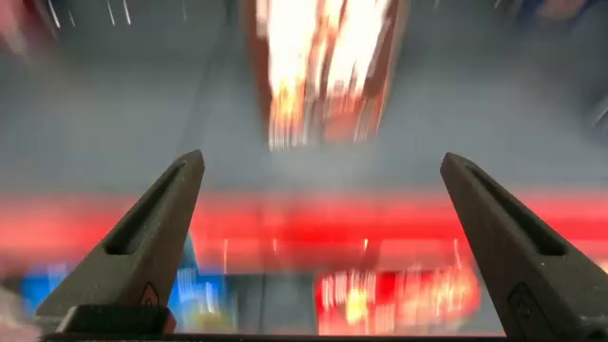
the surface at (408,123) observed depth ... 10.4 inches
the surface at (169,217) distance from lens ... 3.5 inches
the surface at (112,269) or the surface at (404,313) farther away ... The surface at (404,313)
